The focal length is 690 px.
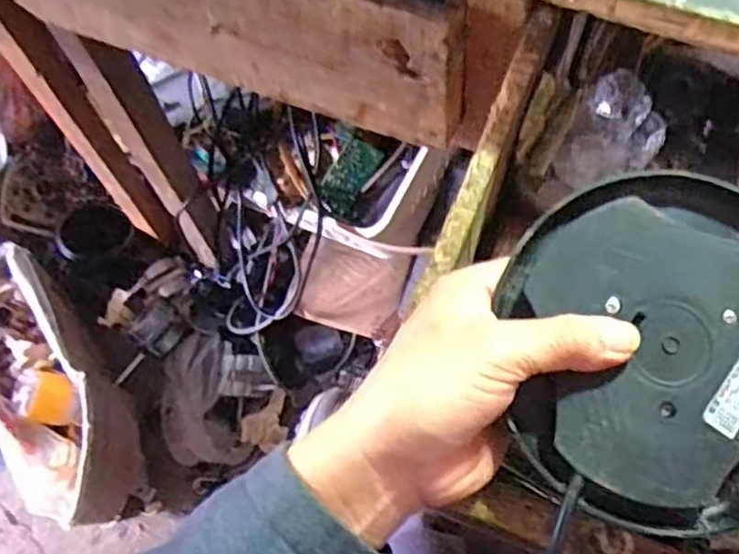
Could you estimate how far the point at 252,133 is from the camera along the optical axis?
0.921 metres

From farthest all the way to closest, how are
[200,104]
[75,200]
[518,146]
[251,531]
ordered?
[75,200] → [200,104] → [518,146] → [251,531]

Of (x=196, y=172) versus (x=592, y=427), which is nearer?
(x=592, y=427)

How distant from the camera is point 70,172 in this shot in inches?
45.69

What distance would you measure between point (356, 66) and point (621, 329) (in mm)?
280

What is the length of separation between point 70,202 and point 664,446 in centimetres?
109.4

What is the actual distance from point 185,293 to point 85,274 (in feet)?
0.490

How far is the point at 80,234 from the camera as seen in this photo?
1189 millimetres

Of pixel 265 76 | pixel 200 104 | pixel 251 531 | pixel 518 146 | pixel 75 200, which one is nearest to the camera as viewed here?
pixel 251 531

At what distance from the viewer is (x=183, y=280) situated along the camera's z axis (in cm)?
109.5

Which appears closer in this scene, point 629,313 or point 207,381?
point 629,313

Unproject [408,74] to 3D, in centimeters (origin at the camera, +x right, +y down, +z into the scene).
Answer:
(2.7, -13.7, 45.8)

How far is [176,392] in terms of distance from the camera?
3.383 ft

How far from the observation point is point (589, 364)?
280 mm

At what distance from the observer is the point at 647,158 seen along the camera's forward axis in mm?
400

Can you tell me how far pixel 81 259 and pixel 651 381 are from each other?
3.551 feet

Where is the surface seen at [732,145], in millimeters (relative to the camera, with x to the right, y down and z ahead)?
(229, -83, 412)

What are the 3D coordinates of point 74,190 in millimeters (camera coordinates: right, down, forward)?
(-478, -143, 1167)

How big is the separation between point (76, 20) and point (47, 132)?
25.90 inches

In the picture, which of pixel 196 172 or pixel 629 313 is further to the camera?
pixel 196 172

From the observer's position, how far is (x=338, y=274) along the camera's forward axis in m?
0.974

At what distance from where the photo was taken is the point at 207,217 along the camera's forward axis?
3.289 feet

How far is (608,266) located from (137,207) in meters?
0.936
